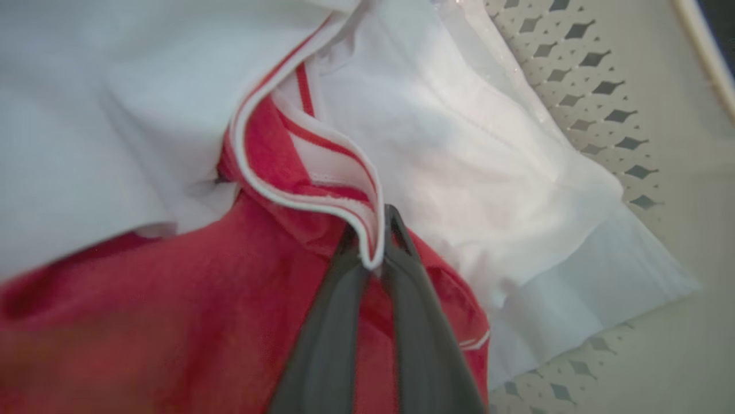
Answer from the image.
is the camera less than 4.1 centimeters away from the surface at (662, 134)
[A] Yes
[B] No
B
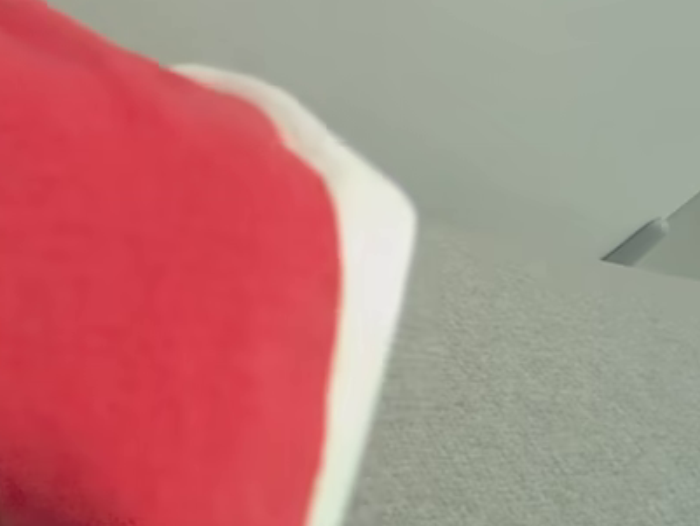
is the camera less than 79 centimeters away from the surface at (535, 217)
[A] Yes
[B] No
B
